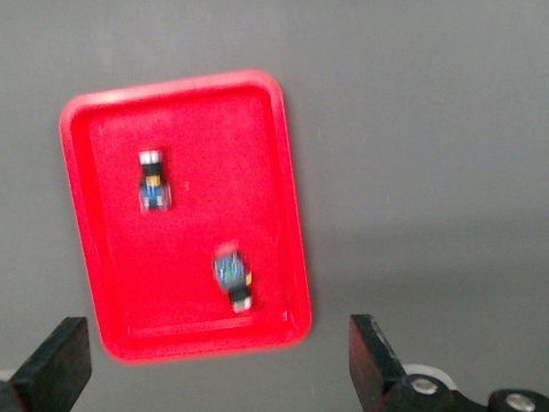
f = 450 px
Lining my fingers up with the shallow red plastic tray at <216, 126> takes a sideways move of 30 millimeters to the left.
In the end effector frame, the vertical misalignment between the approach axis and the shallow red plastic tray at <216, 126> is 90 millimeters up.
The shallow red plastic tray at <216, 126> has a depth from the camera of 542 millimeters.
